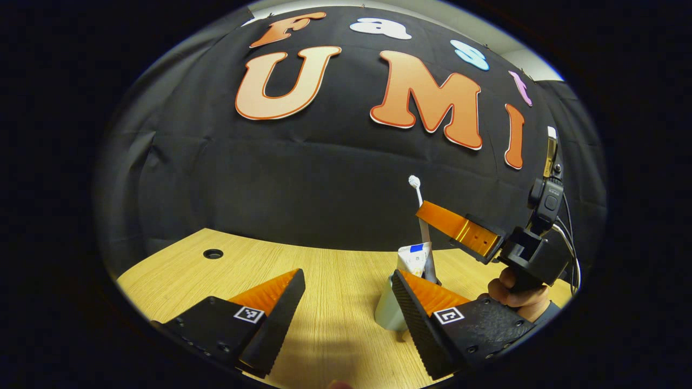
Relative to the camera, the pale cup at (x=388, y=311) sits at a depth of 8.5 in.
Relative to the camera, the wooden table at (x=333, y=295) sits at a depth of 12.1 in.
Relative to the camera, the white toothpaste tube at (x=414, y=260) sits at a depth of 7.4 in.
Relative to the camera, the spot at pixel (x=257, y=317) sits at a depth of 2.4 in.
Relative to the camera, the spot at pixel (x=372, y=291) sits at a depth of 13.2 in.
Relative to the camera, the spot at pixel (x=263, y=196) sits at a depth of 18.3 in.
